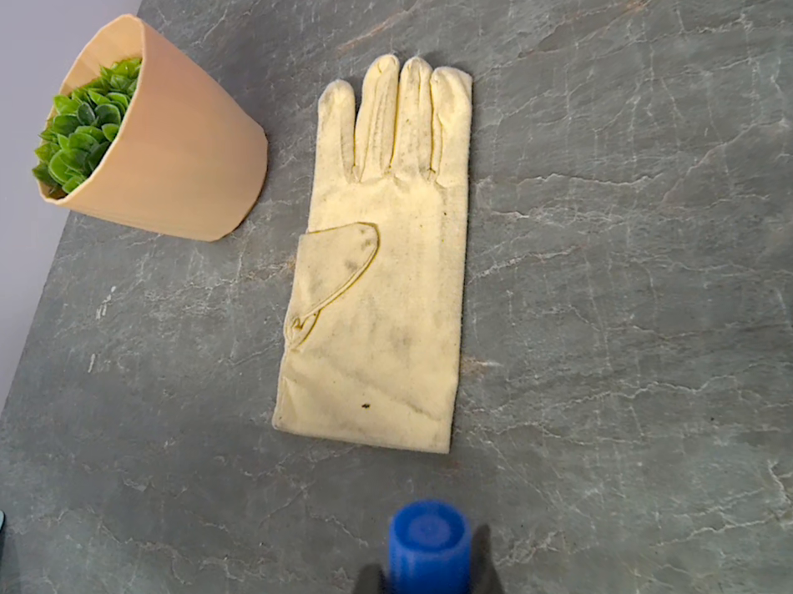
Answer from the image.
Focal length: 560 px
- Roughly how long would you say the cream glove at (376, 295) is? I need it in centimetres.
- About 23.1 cm.
- Distance of the cream glove at (376, 295) from the lens? I need it in centimetres.
- About 35.4 cm.
- Work out whether the plant pot at (175, 180) or the blue pen cap at (431, 538) is the more distant one.
- The plant pot.
